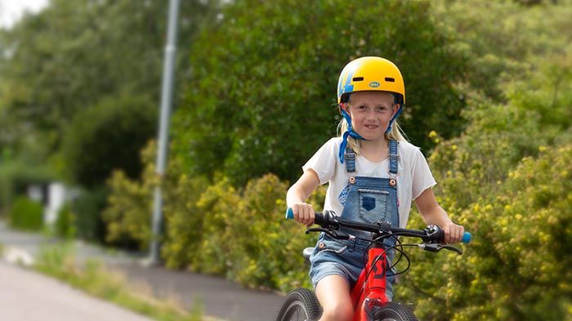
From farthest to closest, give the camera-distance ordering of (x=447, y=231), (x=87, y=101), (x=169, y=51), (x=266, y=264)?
(x=87, y=101)
(x=169, y=51)
(x=266, y=264)
(x=447, y=231)

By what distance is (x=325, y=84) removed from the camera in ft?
37.9

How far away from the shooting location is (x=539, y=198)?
23.7ft

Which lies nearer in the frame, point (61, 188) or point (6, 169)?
point (61, 188)

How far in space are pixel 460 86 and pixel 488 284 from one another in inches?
143

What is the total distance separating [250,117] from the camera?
12.3m

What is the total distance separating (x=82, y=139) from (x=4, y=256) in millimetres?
3203

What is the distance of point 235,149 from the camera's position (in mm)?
12625

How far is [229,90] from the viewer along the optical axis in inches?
515

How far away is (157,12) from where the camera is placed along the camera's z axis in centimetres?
2620

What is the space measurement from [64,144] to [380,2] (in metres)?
12.9

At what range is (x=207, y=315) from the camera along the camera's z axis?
34.4 feet

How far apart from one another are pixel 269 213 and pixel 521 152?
3.69m

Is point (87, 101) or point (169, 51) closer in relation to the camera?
point (169, 51)

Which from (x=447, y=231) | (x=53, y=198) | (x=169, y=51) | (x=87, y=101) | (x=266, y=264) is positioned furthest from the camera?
(x=53, y=198)

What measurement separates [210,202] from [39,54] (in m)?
15.1

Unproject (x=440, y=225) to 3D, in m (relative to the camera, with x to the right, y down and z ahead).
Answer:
(0.78, 0.32, 5.31)

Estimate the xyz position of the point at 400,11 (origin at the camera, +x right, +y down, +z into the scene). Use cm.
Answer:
(125, -163, 1158)

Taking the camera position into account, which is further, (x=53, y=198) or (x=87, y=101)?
(x=53, y=198)

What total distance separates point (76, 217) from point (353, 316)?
19.7 metres

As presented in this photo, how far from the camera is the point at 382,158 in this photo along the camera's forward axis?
16.9 feet

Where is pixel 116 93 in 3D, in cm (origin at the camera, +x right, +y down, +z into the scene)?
(-444, -175, 2772)

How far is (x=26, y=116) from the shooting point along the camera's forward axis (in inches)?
1140
